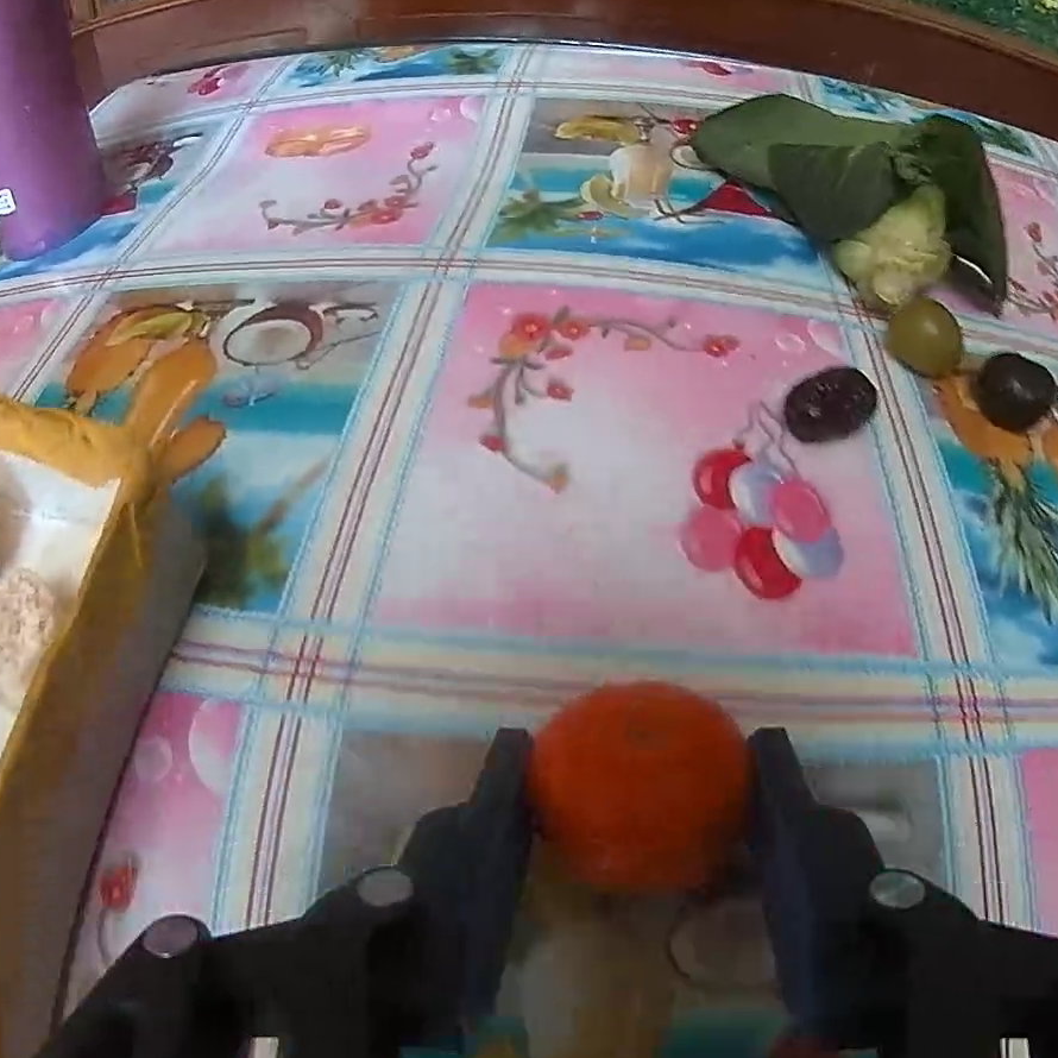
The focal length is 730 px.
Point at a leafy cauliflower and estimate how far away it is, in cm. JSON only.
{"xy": [905, 214], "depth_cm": 21.5}
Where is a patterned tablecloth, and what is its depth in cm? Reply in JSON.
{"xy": [530, 480], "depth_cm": 17.5}
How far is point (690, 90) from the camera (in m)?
0.302
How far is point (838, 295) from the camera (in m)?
0.241
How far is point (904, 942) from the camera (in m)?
0.064
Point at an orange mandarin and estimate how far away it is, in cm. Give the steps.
Location: (637, 783)
Edge pixels: (529, 788), (748, 788)
Apparent span = 748 − 529 = 219 px
Physical span ≈ 3.1 cm
Distance = focal length × physical span ÷ apparent span = 730 × 3.1 ÷ 219 = 10.3 cm
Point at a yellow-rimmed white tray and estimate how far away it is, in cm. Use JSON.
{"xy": [90, 445], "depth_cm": 12.0}
